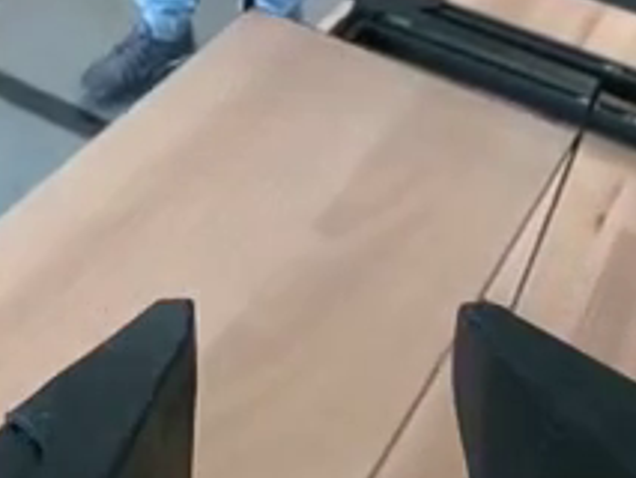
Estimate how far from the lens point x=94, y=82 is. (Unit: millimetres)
2034mm
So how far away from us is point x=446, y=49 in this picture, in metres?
0.773m
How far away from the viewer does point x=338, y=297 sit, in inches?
16.2in
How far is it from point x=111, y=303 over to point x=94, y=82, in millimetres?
1724mm
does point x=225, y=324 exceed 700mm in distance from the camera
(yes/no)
No
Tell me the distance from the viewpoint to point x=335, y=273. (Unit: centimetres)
42.0cm
